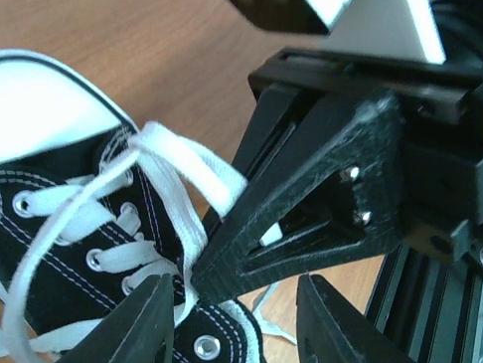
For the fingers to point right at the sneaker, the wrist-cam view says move up.
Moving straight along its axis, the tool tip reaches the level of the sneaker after 0.025 m.
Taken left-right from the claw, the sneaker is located 0.050 m to the left.
